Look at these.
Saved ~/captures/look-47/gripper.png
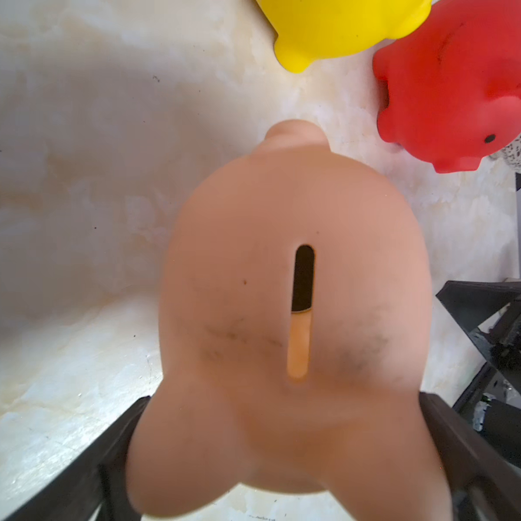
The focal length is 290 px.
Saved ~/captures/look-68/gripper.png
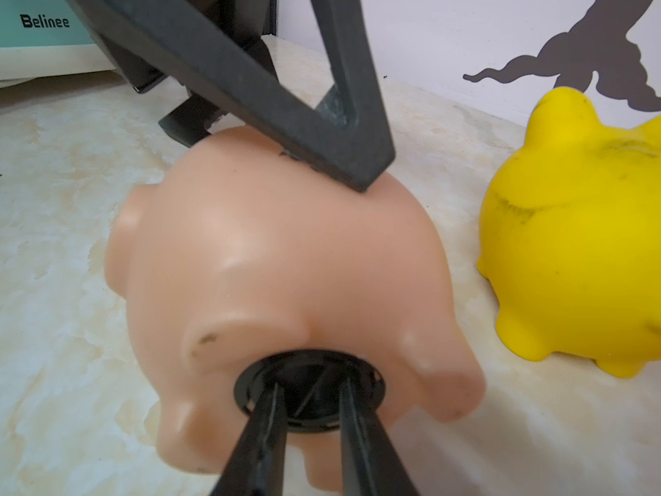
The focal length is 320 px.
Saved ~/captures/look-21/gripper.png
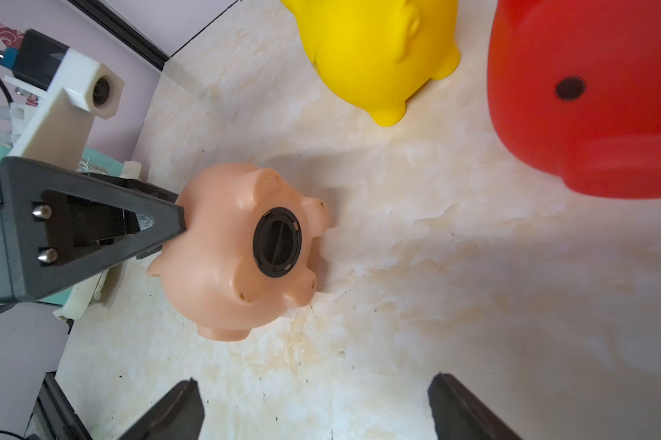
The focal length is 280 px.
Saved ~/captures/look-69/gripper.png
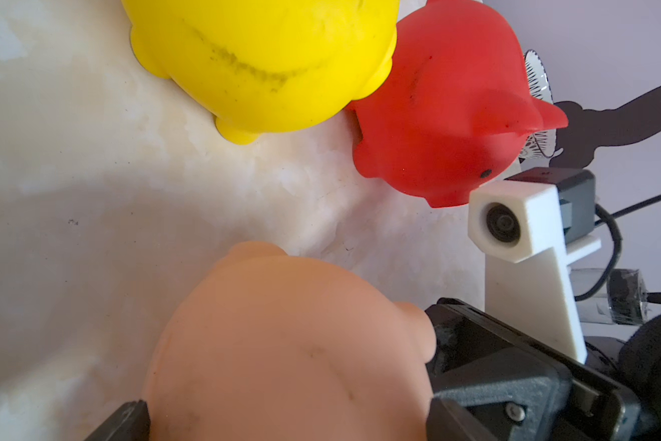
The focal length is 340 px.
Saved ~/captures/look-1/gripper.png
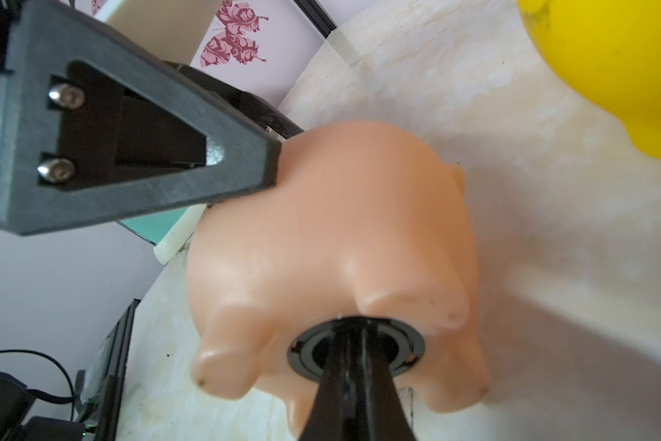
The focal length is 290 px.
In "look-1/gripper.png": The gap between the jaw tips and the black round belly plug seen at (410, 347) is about 1.7 cm.
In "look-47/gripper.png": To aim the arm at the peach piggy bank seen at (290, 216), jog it 0.2 cm to the right and 6.2 cm up.
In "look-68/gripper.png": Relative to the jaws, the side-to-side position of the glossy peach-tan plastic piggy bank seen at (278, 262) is 0.9 cm to the left.
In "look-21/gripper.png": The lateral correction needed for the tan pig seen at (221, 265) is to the left.
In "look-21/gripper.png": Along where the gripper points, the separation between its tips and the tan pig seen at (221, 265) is 7.3 cm.
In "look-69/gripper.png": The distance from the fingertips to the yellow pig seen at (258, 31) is 11.2 cm.
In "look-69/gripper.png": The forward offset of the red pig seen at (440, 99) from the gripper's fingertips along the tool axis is 13.6 cm.
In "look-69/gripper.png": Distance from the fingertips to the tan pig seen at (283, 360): 1.9 cm.
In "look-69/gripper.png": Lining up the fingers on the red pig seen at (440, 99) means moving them 8.7 cm to the right and 6.5 cm up.
